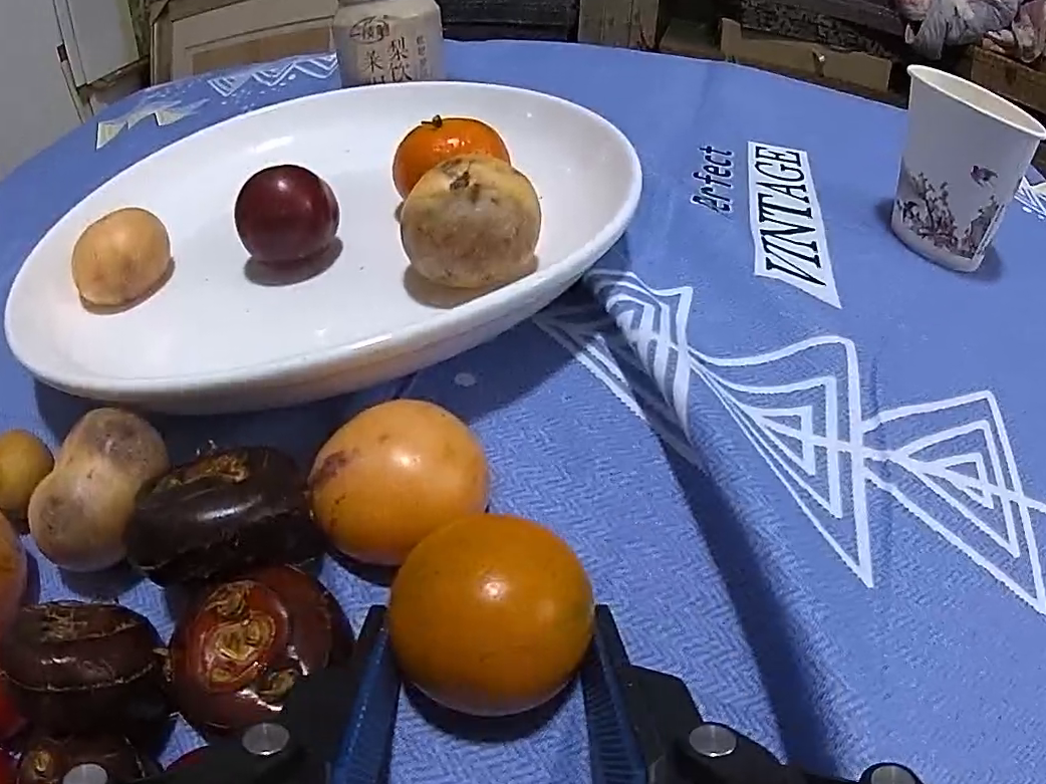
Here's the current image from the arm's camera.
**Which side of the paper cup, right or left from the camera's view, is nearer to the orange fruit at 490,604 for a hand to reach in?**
left

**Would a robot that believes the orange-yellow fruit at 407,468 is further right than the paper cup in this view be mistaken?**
yes

